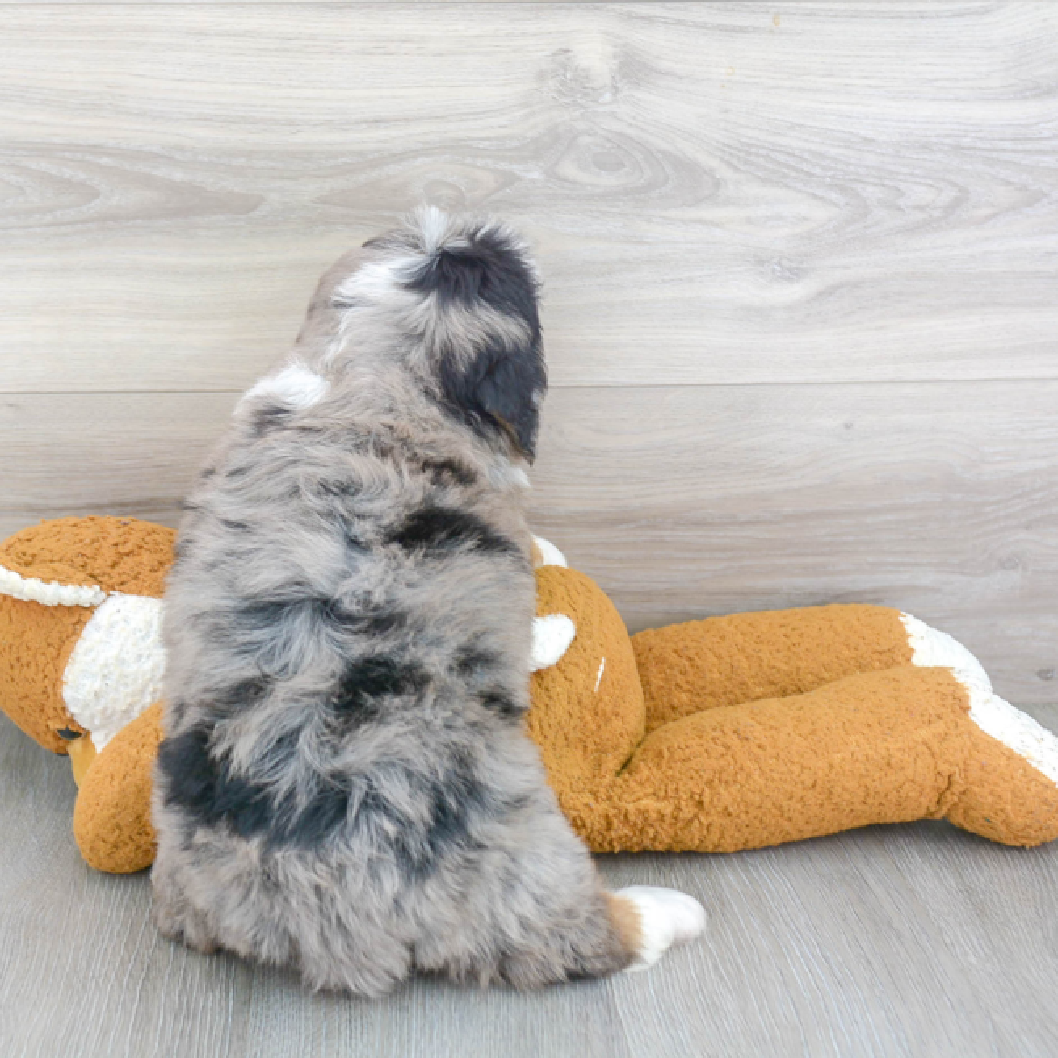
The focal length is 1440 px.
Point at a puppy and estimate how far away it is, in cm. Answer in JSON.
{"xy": [380, 651], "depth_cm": 58.3}
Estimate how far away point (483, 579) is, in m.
0.614
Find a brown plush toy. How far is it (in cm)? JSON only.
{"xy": [590, 711], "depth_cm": 69.4}
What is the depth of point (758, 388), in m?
0.790
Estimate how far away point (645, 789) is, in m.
0.687
